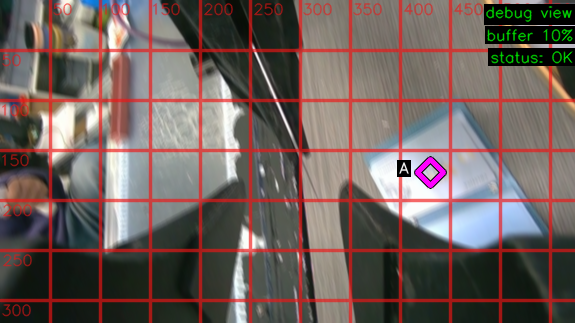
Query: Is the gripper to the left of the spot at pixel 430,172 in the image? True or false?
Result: true
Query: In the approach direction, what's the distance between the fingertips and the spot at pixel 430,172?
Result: 7.8 centimeters
